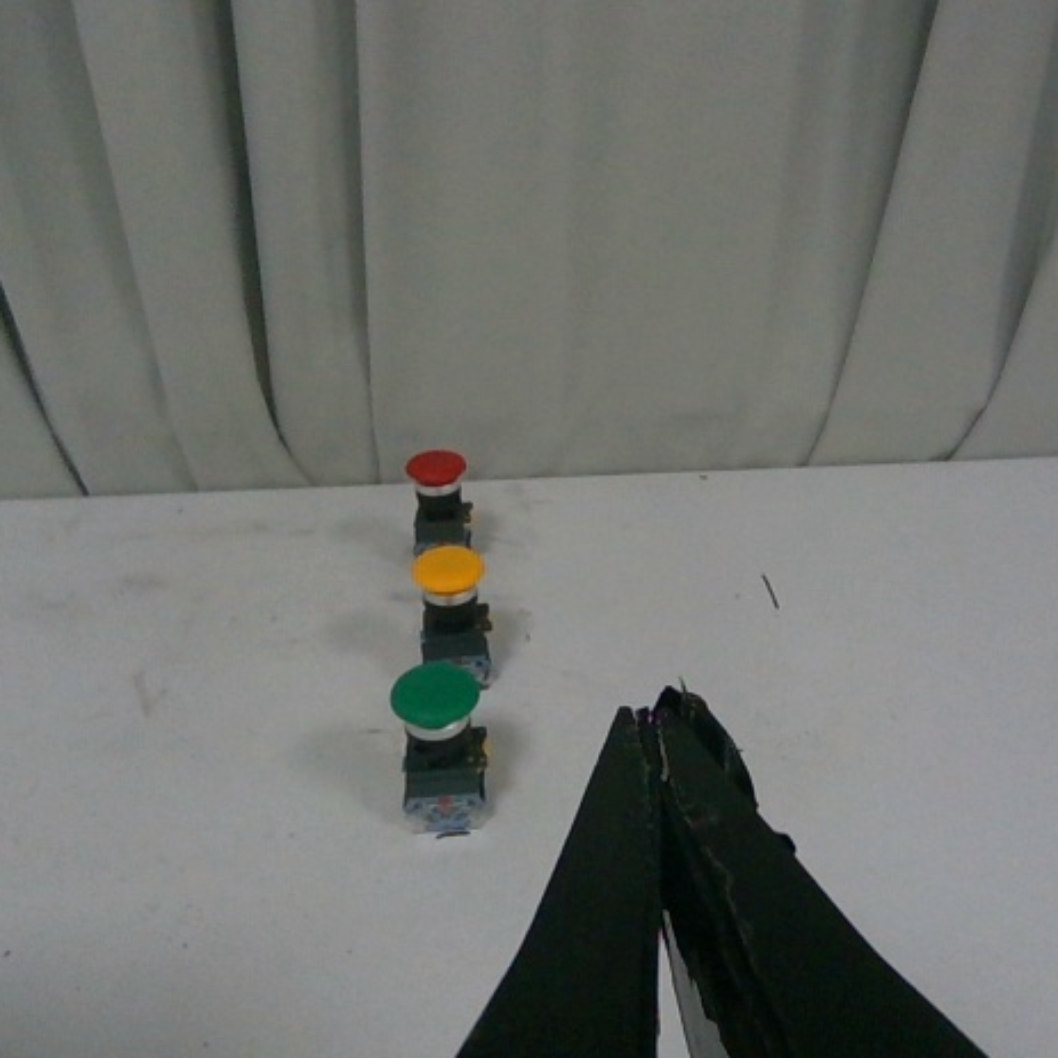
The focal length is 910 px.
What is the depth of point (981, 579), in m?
0.58
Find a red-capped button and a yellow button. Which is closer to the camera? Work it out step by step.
Red-capped button: pixel (439, 465), depth ≈ 56.9 cm
Yellow button: pixel (451, 567), depth ≈ 46.8 cm
Comparison: 46.8 < 56.9
Closer: yellow button
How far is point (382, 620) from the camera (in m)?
0.56
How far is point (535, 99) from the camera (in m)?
0.54
